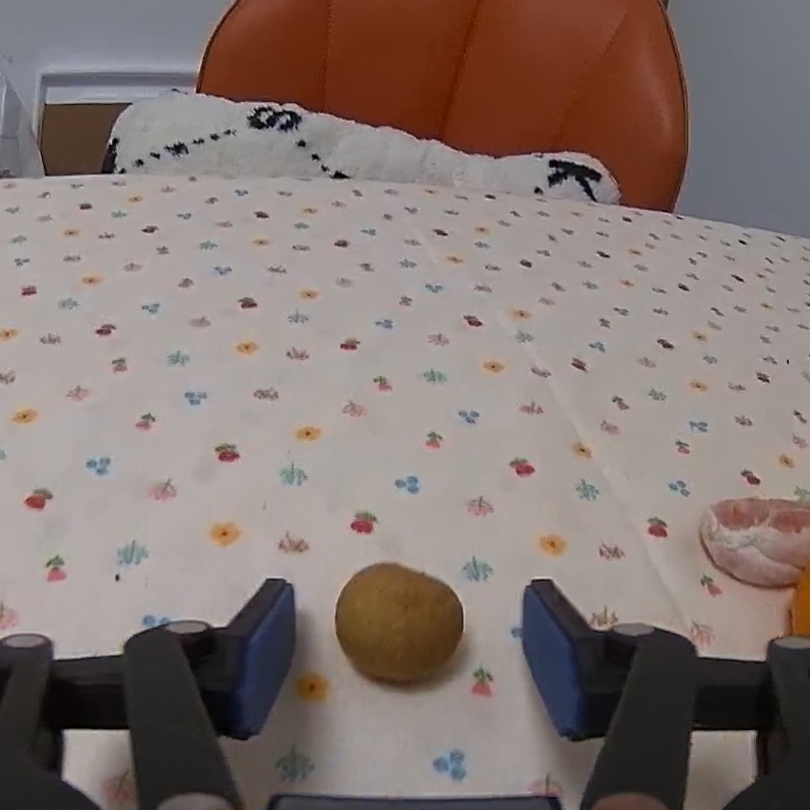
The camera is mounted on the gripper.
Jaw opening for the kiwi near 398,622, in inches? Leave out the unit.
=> 1.1
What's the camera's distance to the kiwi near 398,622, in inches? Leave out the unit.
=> 5.9
